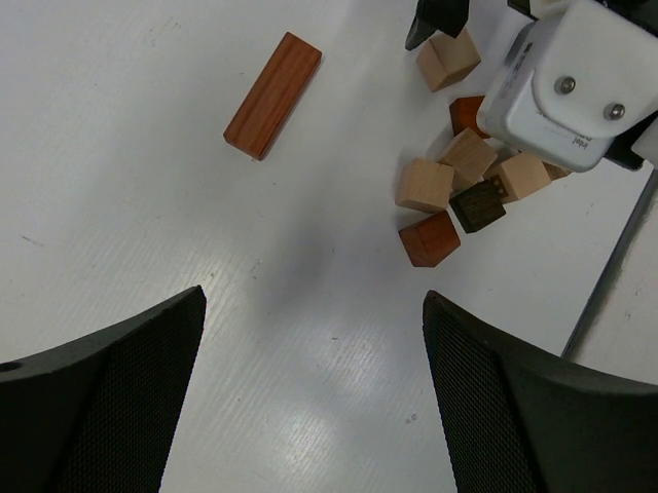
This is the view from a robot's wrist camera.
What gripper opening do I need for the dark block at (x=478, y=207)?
about 3.3 cm
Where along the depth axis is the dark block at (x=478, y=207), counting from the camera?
about 29.4 cm
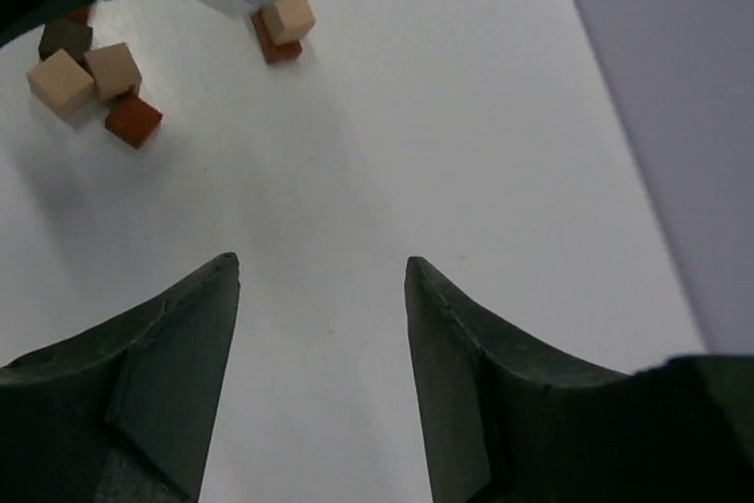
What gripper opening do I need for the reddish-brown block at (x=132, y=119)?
about 3.1 cm
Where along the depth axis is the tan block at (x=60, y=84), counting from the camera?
about 34.6 cm
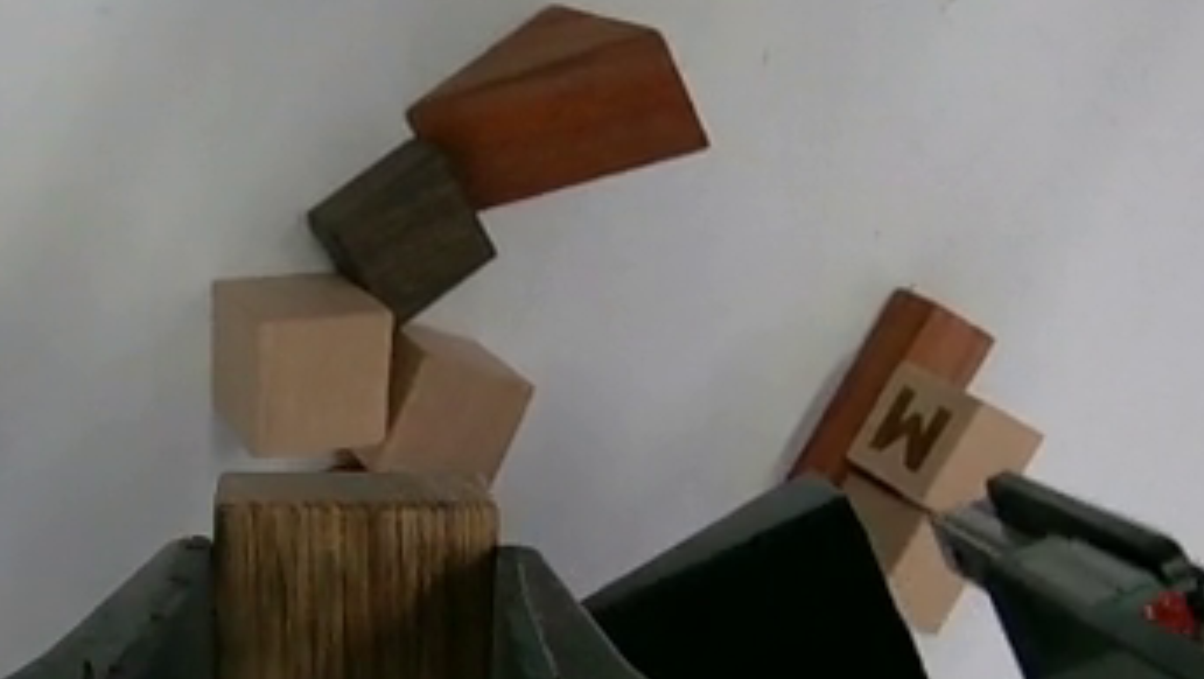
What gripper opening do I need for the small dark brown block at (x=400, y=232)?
about 3.2 cm
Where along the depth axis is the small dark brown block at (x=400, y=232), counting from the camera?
about 29.4 cm
